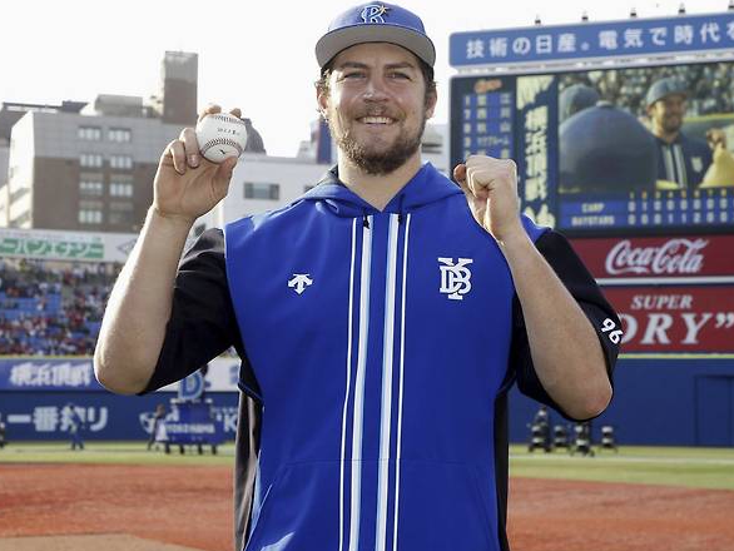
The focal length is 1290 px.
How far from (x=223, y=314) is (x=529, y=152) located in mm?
31377

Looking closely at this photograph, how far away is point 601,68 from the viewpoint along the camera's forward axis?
3470 centimetres

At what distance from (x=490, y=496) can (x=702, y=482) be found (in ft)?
65.5

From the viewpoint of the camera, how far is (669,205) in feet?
109

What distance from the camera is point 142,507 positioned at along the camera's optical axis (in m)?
17.0

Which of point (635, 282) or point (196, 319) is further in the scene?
point (635, 282)

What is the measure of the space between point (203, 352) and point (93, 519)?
13.0 m

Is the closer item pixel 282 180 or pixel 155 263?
pixel 155 263

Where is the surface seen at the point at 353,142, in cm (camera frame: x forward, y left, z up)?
(312, 3, 32)

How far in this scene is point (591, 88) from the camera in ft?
113

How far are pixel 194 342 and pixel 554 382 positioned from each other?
0.87 m

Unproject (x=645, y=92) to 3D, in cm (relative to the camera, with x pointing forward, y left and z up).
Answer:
(3419, -741, 488)

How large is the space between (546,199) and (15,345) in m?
22.6

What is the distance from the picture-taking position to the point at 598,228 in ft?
112

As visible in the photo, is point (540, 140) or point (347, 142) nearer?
point (347, 142)

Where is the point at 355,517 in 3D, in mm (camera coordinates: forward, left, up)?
(2848, 26, -534)

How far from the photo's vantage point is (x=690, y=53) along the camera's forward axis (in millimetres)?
34488

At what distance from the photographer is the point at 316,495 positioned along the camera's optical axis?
287 cm

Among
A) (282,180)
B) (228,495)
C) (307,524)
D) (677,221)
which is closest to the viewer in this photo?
(307,524)

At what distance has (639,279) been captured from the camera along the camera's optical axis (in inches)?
1402

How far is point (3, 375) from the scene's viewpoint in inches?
1534

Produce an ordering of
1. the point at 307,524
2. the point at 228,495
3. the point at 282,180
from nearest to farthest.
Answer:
the point at 307,524 → the point at 228,495 → the point at 282,180

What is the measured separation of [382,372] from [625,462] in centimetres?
2639
